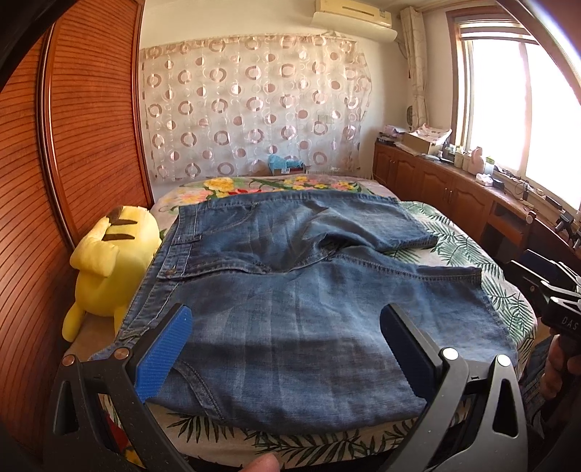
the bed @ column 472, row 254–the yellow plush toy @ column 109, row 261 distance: 31.0 inches
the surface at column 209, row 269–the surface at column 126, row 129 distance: 41.1 inches
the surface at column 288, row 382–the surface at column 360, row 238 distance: 9.2 inches
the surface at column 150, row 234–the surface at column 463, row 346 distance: 30.7 inches
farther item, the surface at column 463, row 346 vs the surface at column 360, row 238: the surface at column 360, row 238
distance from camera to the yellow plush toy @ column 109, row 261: 15.5 inches
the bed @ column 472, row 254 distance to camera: 13.5 inches
